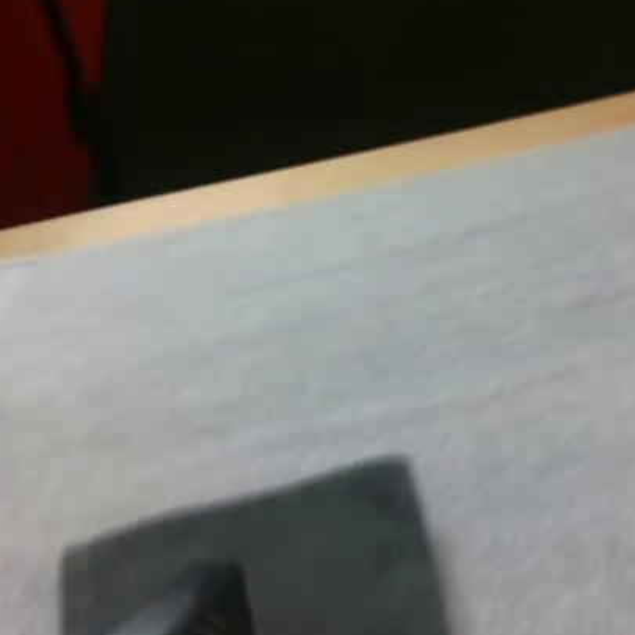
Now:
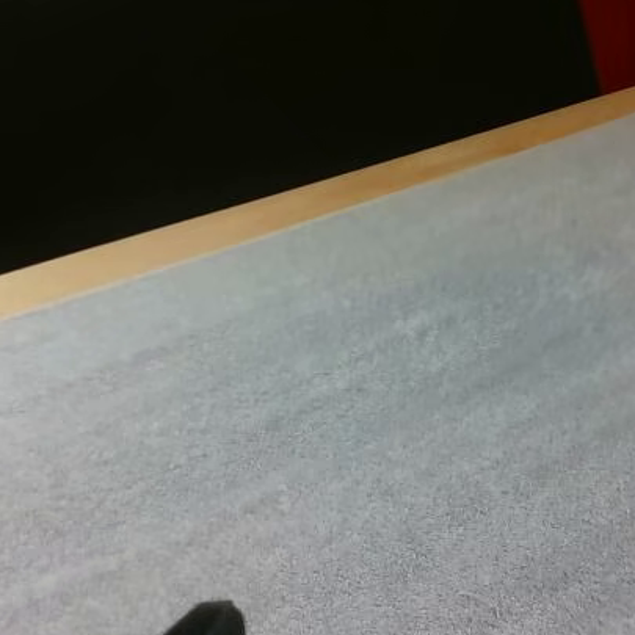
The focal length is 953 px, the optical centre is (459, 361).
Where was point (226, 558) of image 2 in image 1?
[529, 414]
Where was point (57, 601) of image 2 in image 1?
[376, 426]
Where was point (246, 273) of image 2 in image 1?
[578, 166]
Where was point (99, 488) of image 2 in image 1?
[422, 339]
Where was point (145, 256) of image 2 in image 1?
[485, 146]
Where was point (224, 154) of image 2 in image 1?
[571, 64]
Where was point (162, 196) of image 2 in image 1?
[507, 104]
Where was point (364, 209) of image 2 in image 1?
out of view
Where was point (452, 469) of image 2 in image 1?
out of view
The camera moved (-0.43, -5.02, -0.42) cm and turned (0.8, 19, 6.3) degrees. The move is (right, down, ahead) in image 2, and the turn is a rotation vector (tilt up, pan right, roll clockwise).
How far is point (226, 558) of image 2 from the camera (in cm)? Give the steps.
Same point in image 1: (529, 414)
Lens distortion: small
With the camera's turn undone = (529, 414) rotated by (-0.8, -19, -6.3) degrees = (214, 439)
Shift in y = 439 - 558 = -119 px
Pixels from centre = 439 - 361 = 78 px
Depth = (focal length × move down - pixels from centre × move ahead) / shift = (953 × (-5.02) - 78 × (-0.42)) / (-119) = (-4784.06 - (-32.76)) / (-119) = -4751.3 / (-119) = 39.9 cm
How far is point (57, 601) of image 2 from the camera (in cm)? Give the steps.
Same point in image 1: (376, 426)
Lens distortion: small
With the camera's turn undone = (376, 426) rotated by (-0.8, -19, -6.3) degrees = (45, 474)
Shift in y = 474 - 601 = -127 px
Pixels from centre = 474 - 361 = 113 px
Depth = (focal length × move down - pixels from centre × move ahead) / shift = (953 × (-5.02) - 113 × (-0.42)) / (-127) = (-4784.06 - (-47.46)) / (-127) = -4736.6 / (-127) = 37.3 cm
